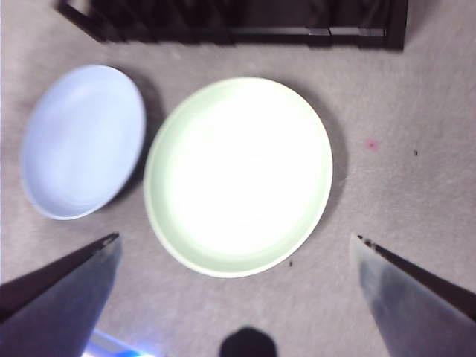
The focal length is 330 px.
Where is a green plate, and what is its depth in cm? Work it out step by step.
Position in the image: (239, 178)
Edges: (238, 78), (238, 276)
Span in pixels = 276 − 78 = 198 px
Actual span ≈ 20.0 cm
Distance from the camera = focal length × actual span ÷ span in pixels = 330 × 20.0 ÷ 198 = 33.3 cm
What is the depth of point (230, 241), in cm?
34.2
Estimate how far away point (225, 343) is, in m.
0.324
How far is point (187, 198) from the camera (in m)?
0.370
